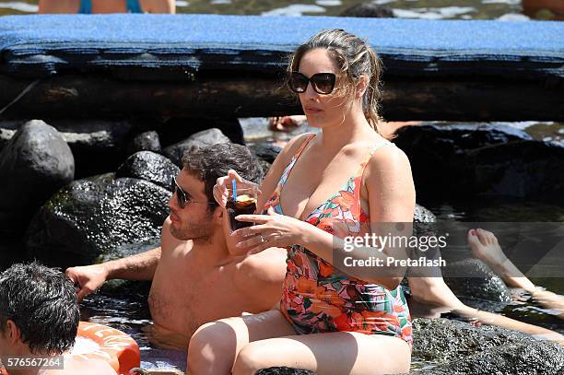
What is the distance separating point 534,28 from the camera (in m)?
15.9

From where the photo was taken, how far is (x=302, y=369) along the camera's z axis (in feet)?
25.0

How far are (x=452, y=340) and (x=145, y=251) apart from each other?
2.76 metres

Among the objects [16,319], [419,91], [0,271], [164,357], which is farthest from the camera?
[419,91]

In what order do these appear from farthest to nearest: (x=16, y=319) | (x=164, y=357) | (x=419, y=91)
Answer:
(x=419, y=91) → (x=164, y=357) → (x=16, y=319)

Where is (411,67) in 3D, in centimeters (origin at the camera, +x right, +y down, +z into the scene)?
(87, -80, 1445)

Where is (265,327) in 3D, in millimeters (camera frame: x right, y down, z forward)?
(-61, 529, 8125)

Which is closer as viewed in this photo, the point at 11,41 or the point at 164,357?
the point at 164,357

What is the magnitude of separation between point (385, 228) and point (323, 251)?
0.81ft

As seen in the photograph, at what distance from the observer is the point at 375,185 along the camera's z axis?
7629 millimetres

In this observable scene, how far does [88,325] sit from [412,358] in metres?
1.39

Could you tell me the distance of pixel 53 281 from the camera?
7.40 metres

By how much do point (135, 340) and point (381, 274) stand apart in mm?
3004

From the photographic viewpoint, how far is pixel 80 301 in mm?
10437

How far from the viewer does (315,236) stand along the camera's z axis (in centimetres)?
737

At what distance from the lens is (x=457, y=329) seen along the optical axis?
9648 mm

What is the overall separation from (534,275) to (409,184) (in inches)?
195

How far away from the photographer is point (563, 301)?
11.4 m

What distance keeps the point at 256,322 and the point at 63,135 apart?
652 centimetres

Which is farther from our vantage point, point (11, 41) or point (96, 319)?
point (11, 41)

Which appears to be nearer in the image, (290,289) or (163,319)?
(290,289)

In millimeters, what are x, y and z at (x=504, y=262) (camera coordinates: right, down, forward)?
(1260, 423, 12180)

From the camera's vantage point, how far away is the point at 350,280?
774 centimetres
